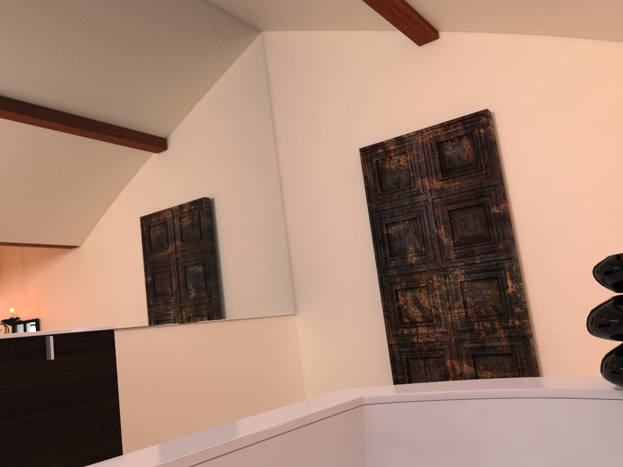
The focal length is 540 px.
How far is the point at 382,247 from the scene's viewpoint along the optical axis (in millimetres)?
2565

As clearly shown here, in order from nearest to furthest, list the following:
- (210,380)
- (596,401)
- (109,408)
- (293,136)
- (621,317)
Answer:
(621,317) → (596,401) → (109,408) → (210,380) → (293,136)

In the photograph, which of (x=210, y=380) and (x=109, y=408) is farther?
(x=210, y=380)

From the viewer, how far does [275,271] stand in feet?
9.35

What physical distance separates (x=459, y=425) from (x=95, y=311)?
1474mm

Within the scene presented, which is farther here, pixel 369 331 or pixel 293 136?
pixel 293 136

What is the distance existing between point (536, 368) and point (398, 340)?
1.99 ft

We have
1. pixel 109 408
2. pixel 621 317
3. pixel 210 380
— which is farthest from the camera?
pixel 210 380

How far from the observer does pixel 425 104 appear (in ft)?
8.38

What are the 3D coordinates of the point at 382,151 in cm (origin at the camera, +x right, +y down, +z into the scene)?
(34, -50, 260)

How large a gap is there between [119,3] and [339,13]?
1.02 m

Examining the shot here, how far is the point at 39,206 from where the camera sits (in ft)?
6.17

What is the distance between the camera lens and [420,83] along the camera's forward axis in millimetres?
2582

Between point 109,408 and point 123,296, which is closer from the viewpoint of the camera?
point 109,408

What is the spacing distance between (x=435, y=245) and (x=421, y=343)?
17.6 inches

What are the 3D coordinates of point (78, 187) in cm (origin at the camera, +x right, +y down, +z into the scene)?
(-87, -25, 202)

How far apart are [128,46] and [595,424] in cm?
230

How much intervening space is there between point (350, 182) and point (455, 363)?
3.41ft

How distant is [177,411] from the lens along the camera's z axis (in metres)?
2.22

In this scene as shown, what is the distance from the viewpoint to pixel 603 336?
81 cm

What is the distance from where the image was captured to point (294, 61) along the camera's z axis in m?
3.06

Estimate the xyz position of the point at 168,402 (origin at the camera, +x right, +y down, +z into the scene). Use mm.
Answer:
(-581, 600, 2186)

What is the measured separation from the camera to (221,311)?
8.15ft
